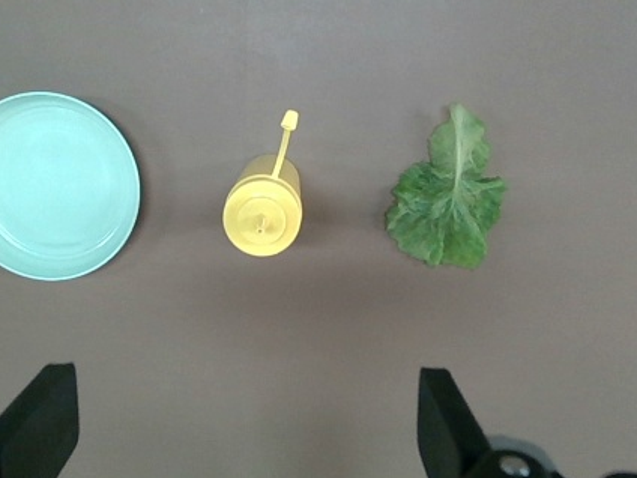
### Suppose a caption reads 'the yellow squeeze bottle at 263,205 appears on the right side of the lettuce'. Is the caption correct?
no

### With x set to the lettuce's center column, would img[:, x:] contain the yellow squeeze bottle at 263,205's center?
no

